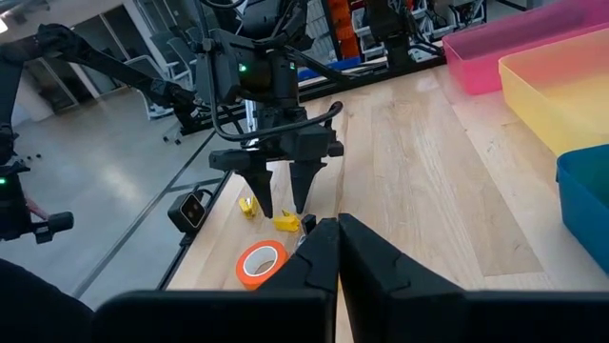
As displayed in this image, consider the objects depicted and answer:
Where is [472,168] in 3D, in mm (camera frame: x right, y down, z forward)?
(214, -8, 392)

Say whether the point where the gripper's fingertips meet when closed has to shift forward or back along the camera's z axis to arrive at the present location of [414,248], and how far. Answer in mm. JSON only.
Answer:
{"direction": "forward", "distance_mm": 214}

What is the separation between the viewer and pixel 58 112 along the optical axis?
4.948 metres

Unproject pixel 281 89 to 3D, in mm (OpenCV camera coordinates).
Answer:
(-30, -104, 374)

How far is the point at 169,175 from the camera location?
2.877 m

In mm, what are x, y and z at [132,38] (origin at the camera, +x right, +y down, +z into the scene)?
(-2695, -2112, 4741)

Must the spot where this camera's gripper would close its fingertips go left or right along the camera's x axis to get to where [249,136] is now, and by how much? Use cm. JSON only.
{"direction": "left", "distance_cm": 7.6}

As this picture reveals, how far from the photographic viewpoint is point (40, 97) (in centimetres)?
471.3

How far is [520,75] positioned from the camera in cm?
47.8

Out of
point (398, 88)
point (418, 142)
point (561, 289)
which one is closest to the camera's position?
point (561, 289)

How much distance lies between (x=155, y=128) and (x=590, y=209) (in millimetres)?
4608

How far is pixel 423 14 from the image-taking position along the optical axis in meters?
2.121

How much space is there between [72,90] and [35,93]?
485mm

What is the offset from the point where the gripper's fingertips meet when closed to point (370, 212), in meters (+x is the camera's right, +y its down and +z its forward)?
(0.071, 0.030, 0.279)

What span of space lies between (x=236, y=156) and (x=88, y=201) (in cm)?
335.0

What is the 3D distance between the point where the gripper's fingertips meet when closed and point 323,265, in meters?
0.043

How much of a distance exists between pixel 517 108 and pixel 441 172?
0.527 feet

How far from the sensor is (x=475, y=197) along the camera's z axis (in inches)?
13.81

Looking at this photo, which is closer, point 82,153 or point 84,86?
point 82,153

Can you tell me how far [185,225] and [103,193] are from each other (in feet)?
10.318

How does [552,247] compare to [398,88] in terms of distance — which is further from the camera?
[398,88]

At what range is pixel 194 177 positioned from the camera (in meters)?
2.681

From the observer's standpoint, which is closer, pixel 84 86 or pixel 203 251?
pixel 203 251

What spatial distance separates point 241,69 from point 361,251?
0.953ft

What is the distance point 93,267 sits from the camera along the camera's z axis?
205.6 cm

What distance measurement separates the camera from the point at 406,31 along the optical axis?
69.4 cm

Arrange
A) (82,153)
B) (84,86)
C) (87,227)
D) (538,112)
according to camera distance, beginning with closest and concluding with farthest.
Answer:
(538,112)
(87,227)
(82,153)
(84,86)
